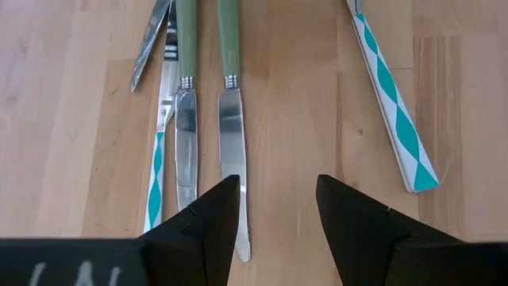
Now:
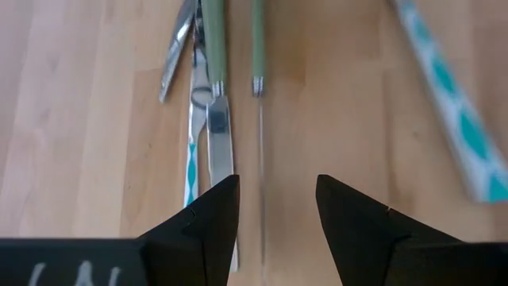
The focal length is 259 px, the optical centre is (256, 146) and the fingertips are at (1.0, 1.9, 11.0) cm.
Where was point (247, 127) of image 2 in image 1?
[211, 119]
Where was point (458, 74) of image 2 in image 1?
[398, 81]
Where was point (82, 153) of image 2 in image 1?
[50, 138]
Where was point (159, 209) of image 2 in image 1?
[125, 194]
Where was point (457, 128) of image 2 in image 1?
[396, 128]
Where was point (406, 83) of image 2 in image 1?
[356, 85]
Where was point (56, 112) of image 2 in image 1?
[26, 96]
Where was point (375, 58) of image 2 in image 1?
[330, 61]
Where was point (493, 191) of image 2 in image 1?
[417, 183]
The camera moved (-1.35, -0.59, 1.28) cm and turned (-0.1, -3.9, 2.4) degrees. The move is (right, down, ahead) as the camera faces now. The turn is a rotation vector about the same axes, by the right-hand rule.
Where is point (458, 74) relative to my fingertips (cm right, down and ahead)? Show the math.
Same point in image 1: (398, 81)
Lens distortion: small
Without the rotation = (398, 81) rotated by (0.1, 3.9, -2.4) degrees = (419, 71)
Shift in x = 419 − 458 = -39 px
Pixels from centre = 419 − 256 = 163 px
Depth = (focal length × move right − pixels from centre × move ahead) / shift = (259 × (-1.35) − 163 × 1.28) / (-39) = (-349.65 − 208.64) / (-39) = -558.29 / (-39) = 14.3 cm
Right of the camera = (x − centre x) × depth / focal length = (458 − 256) × 14.3 / 259 = 11.2 cm
Down from the camera = (y − centre y) × depth / focal length = (74 − 146) × 14.3 / 259 = -4.0 cm
Offset = (right, down, depth) − fingertips = (11.2, -4.0, 14.3) − (1.0, 1.9, 11.0) = (10.2, -5.9, 3.3) cm
Between the fingers? no
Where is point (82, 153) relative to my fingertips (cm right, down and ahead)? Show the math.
Same point in image 1: (50, 138)
Lens distortion: small
Without the rotation = (50, 138) rotated by (0.1, 3.9, -2.4) degrees = (77, 146)
Shift in y = 146 − 153 = -7 px, too small to triangulate
Depth ≈ 21.8 cm
Right of the camera ≈ -14.9 cm
Down from the camera ≈ 0.6 cm
Offset = (right, down, depth) − fingertips = (-14.9, 0.6, 21.8) − (1.0, 1.9, 11.0) = (-15.9, -1.3, 10.8) cm
Between the fingers? no
